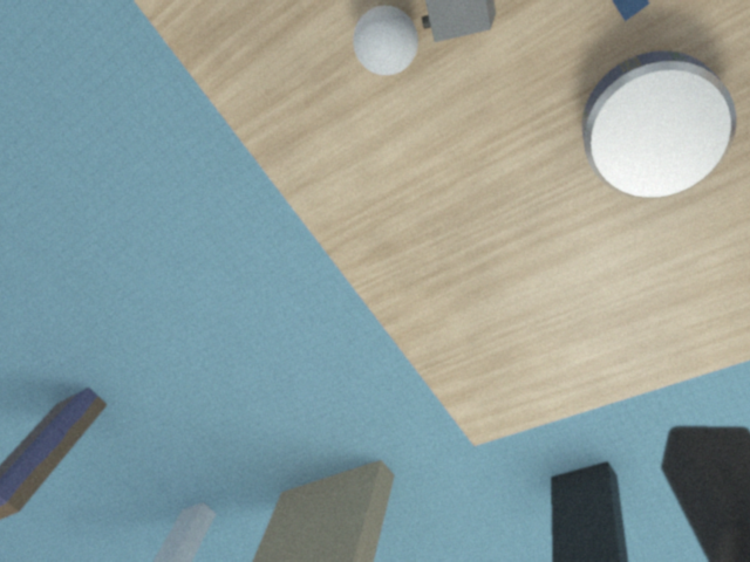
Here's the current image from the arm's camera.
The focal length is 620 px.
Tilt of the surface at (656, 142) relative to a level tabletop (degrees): 0 deg
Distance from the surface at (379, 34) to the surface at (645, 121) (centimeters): 16.4 centimetres
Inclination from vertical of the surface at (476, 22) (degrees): 90 deg
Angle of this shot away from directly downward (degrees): 35 deg
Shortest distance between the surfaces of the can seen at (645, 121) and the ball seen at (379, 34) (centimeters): 11.1 centimetres
